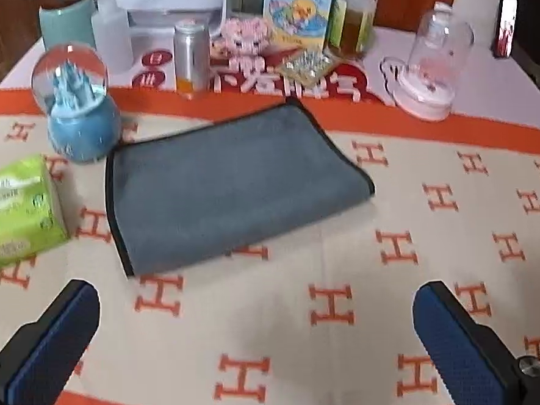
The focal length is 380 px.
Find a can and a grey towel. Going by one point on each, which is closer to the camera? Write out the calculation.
Can: pixel (191, 38), depth ≈ 49.0 cm
Grey towel: pixel (188, 197), depth ≈ 42.0 cm
Compare the depths: 42.0 < 49.0
Answer: grey towel
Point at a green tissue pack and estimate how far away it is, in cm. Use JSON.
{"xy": [5, 217], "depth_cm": 32.9}
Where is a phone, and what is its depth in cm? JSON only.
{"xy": [506, 8], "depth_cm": 67.2}
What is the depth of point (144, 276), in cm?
36.8
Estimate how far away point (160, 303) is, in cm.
35.0
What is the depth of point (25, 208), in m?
0.341
